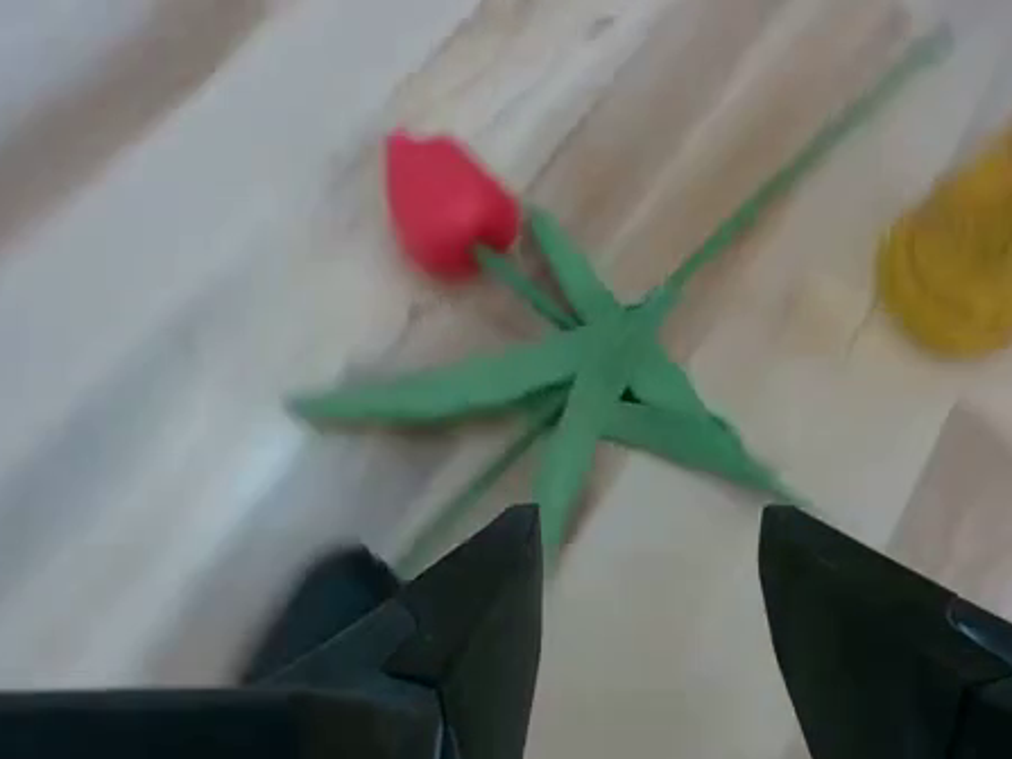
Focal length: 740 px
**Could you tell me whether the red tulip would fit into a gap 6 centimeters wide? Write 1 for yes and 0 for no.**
1

